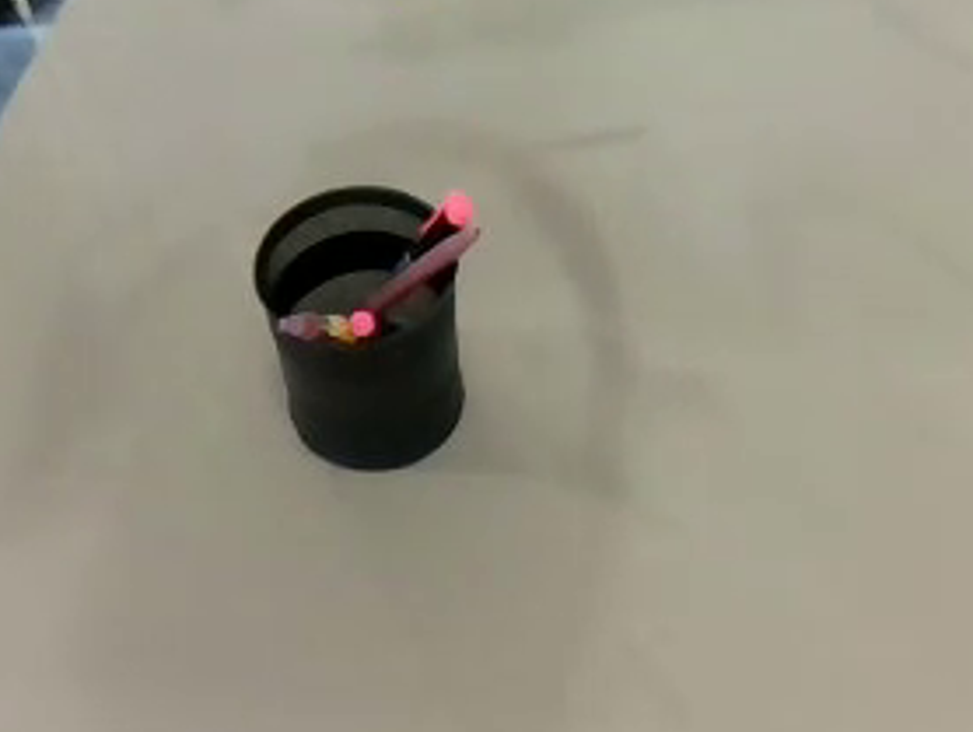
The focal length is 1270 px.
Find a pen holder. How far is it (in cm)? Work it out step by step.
Pixel: (379, 397)
Opposite edges: (333, 194), (406, 464)
Apparent span = √((406 − 333)² + (464 − 194)²) = 280 px
Real span ≈ 12.4 cm
Distance = focal length × real span / apparent span = 1270 × 12.4 / 280 = 56.2 cm
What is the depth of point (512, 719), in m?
0.512
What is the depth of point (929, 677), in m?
0.501
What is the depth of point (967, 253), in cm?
60.5
